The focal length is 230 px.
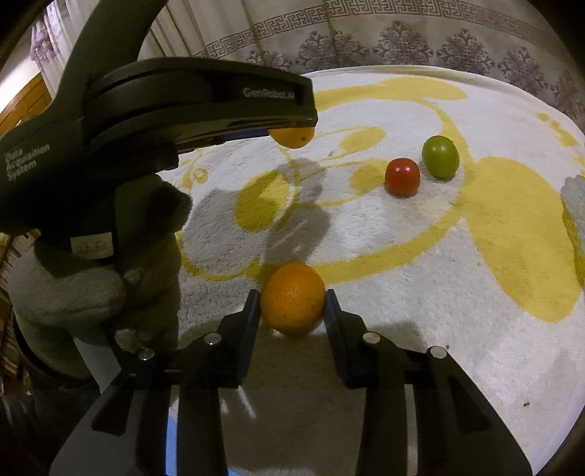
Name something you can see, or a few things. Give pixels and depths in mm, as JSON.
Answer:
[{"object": "round orange", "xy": [293, 302], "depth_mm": 107}]

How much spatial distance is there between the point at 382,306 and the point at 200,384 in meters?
0.101

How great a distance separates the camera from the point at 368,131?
0.217m

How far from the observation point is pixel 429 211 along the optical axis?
13.8cm

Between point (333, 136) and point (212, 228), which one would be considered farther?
point (333, 136)

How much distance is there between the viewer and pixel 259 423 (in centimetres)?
9.4

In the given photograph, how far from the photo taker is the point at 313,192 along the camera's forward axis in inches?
7.34

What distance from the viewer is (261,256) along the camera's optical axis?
0.540ft

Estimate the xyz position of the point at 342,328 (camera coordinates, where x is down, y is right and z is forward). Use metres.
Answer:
(0.036, 0.021, 0.085)

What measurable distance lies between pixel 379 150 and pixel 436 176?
66mm

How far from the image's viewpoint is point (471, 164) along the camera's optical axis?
0.146m

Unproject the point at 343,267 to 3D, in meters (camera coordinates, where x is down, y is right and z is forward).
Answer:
(0.017, 0.034, 0.139)

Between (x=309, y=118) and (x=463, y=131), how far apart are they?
0.214m

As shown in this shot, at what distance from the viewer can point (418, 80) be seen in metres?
0.275

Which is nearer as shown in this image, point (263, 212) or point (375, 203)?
point (375, 203)

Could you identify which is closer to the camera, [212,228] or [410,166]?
[410,166]

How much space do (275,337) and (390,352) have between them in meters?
0.076

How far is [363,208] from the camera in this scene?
0.160 m
